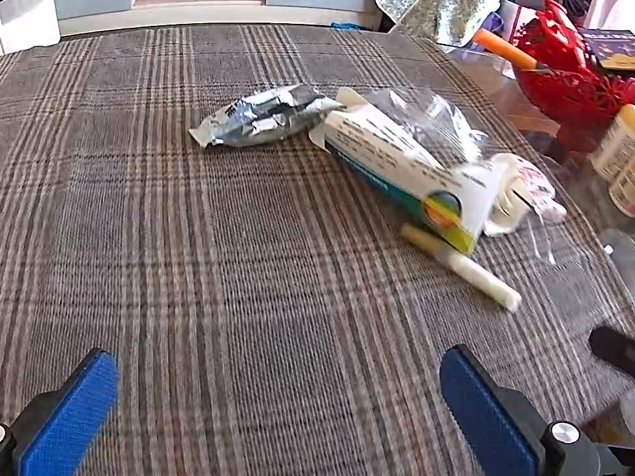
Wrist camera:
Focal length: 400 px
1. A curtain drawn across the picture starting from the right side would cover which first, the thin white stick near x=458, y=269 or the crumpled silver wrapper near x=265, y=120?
the thin white stick
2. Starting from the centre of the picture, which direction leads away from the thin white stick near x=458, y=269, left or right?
left
